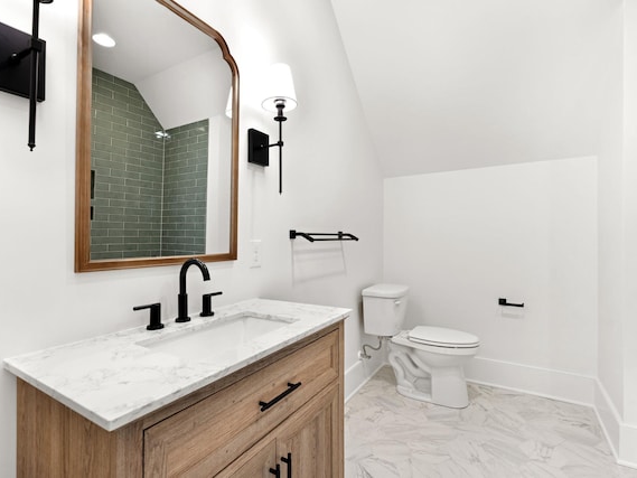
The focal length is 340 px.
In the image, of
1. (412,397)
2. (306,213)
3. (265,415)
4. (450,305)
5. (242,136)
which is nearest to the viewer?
(265,415)

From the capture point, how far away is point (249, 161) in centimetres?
155

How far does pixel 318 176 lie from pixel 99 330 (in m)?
1.46

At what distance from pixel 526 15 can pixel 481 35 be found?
0.23 meters

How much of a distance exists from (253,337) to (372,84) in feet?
6.80

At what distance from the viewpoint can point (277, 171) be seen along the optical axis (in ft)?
5.72

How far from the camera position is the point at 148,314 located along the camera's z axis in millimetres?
1123

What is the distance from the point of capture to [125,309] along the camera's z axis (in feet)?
3.47

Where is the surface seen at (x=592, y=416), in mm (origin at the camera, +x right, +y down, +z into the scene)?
(1765, 1148, 2263)

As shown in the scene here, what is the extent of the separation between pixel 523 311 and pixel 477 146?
131 centimetres

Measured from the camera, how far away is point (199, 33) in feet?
4.38

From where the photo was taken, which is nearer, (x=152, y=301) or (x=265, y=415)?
(x=265, y=415)

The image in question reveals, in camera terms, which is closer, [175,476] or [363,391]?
[175,476]

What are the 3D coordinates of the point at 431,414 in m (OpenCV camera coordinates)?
(0.73, 1.14, 2.23)

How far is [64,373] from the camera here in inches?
28.7

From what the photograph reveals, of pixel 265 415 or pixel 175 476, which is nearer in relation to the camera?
pixel 175 476

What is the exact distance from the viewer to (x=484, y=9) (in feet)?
6.71

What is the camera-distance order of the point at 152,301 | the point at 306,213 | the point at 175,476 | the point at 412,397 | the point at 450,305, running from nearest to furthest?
the point at 175,476 < the point at 152,301 < the point at 306,213 < the point at 412,397 < the point at 450,305

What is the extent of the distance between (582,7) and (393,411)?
2616mm

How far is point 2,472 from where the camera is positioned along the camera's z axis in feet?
2.64

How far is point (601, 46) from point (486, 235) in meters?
1.35

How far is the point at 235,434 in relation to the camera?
83cm

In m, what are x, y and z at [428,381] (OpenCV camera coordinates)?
(0.79, 1.03, 2.48)
